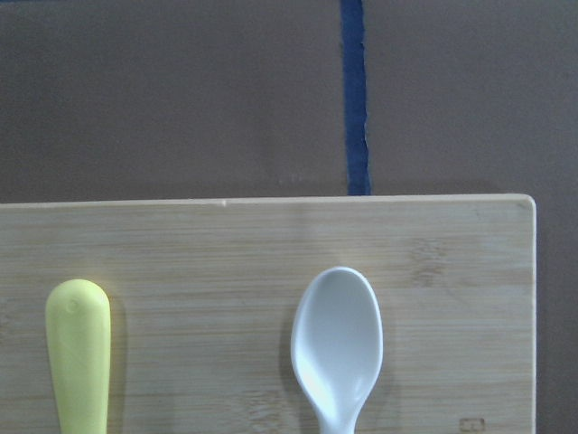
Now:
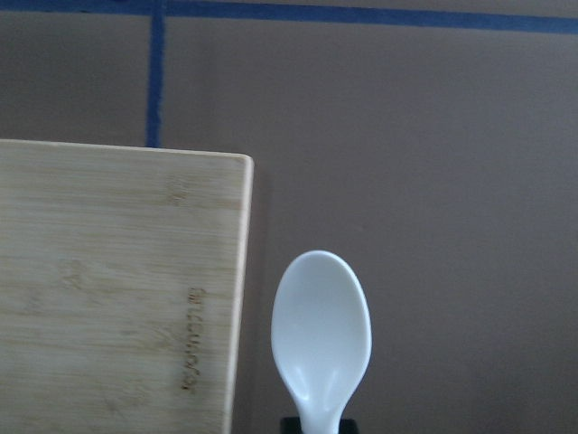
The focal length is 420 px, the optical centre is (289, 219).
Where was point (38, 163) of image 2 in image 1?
[198, 239]
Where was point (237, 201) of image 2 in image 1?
[525, 270]
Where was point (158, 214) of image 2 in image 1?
[400, 304]
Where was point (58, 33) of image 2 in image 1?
[202, 34]
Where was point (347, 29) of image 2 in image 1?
out of view
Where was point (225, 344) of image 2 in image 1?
out of view
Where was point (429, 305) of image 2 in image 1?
out of view
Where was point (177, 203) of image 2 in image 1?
[429, 283]
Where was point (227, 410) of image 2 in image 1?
out of view
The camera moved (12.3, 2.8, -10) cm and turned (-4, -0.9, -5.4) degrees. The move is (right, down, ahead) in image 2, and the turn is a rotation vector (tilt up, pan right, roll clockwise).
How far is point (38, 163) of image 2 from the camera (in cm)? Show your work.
Same point in image 1: (198, 239)
Lens distortion: small
With the camera's turn undone = (198, 239) rotated by (4, 0.9, 5.4) degrees = (205, 201)
Parallax in x = 205 - 38 = 167 px
Pixels from centre = 205 - 289 = -84 px
Depth = (focal length * move right - pixels from centre * move ahead) / parallax = (420 * 12.3 - (-84) * (-10)) / 167 = (5166 - 840) / 167 = 4326 / 167 = 25.9 cm
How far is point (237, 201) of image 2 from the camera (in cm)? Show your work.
Same point in image 1: (525, 270)
Lens distortion: small
With the camera's turn undone = (525, 270) rotated by (4, 0.9, 5.4) degrees = (527, 263)
Parallax in x = 527 - 237 = 290 px
Pixels from centre = 527 - 289 = 238 px
Depth = (focal length * move right - pixels from centre * move ahead) / parallax = (420 * 12.3 - 238 * (-10)) / 290 = (5166 - (-2380)) / 290 = 7546 / 290 = 26.0 cm
